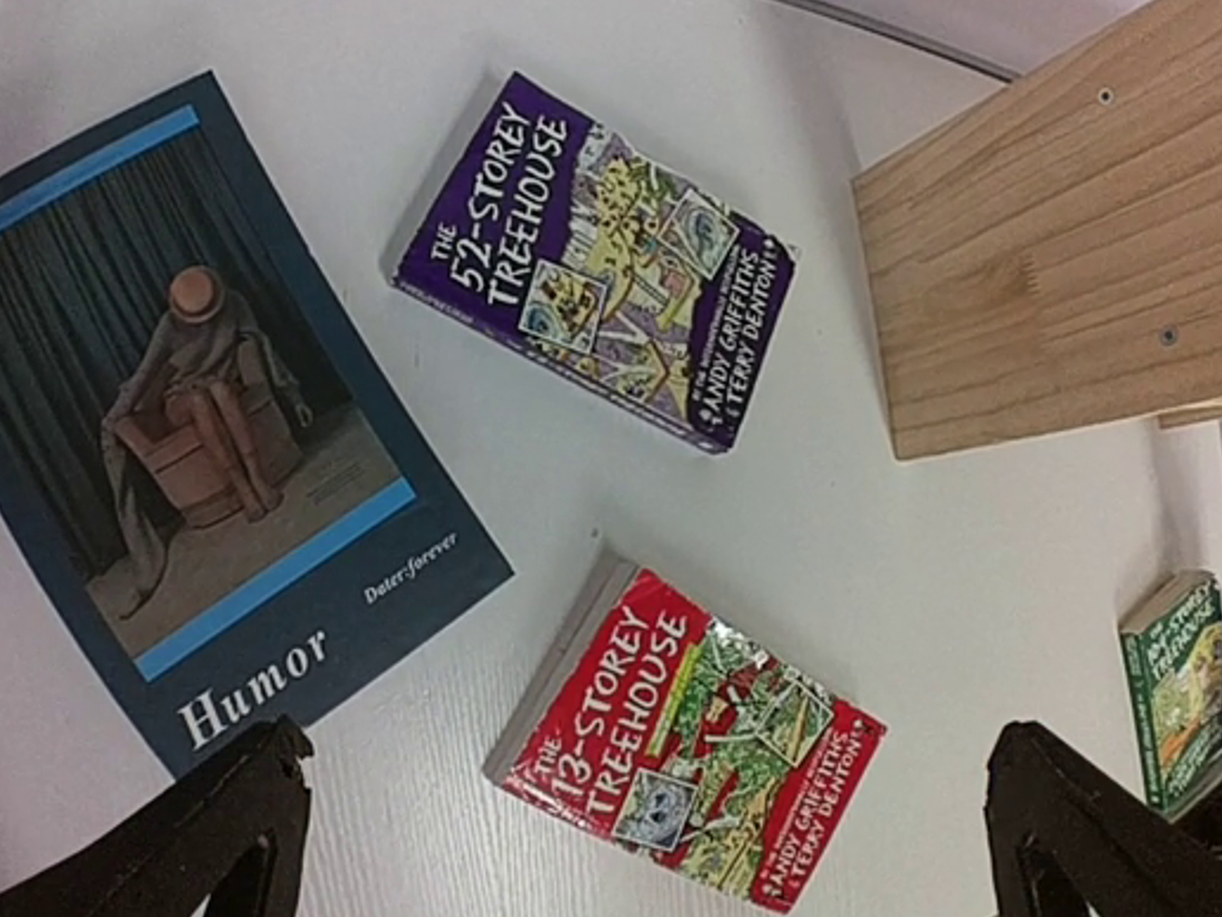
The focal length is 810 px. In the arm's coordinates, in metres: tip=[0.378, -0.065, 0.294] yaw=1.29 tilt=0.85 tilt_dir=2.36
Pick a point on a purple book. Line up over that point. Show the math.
Purple book: pixel (562, 242)
Where the gripper would land: (364, 639)
Offset right in the picture ≈ 0.087 m
Offset up in the picture ≈ 0.198 m
Picture right, in the arm's axes = (cos(yaw), sin(yaw)) = (cos(1.29), sin(1.29)) = (0.277, 0.961)
Picture up, in the arm's axes = (-sin(yaw), cos(yaw)) = (-0.961, 0.277)
Move = offset right · picture right + offset up · picture up = 0.087 · (0.277, 0.961) + 0.198 · (-0.961, 0.277) = (-0.166, 0.138) m
Target = tip + move = (0.378, -0.065) + (-0.166, 0.138) = (0.212, 0.073) m
Distance to move = √((-0.166)² + 0.138²) = 0.216 m
Lined up already (within 0.02 m)? 0.216 ≥ 0.02, so no
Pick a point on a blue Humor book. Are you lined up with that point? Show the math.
Blue Humor book: pixel (230, 508)
Where the gripper would land: (364, 639)
Offset right in the picture ≈ -0.060 m
Offset up in the picture ≈ 0.049 m
Picture right, in the arm's axes = (cos(yaw), sin(yaw)) = (cos(1.29), sin(1.29)) = (0.277, 0.961)
Picture up, in the arm's axes = (-sin(yaw), cos(yaw)) = (-0.961, 0.277)
Move = offset right · picture right + offset up · picture up = -0.060 · (0.277, 0.961) + 0.049 · (-0.961, 0.277) = (-0.064, -0.044) m
Target = tip + move = (0.378, -0.065) + (-0.064, -0.044) = (0.314, -0.109) m
Distance to move = √((-0.064)² + (-0.044)²) = 0.078 m
Lined up (within 0.02 m)? 0.078 ≥ 0.02, so no
